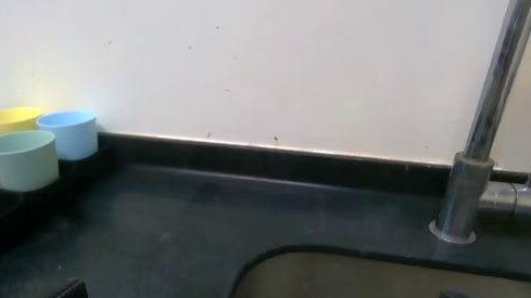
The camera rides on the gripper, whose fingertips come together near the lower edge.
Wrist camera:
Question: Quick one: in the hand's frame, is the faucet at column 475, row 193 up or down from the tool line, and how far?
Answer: 10.5 cm down

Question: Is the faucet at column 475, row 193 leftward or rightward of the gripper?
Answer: right

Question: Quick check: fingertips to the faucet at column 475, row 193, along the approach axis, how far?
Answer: approx. 23.8 cm

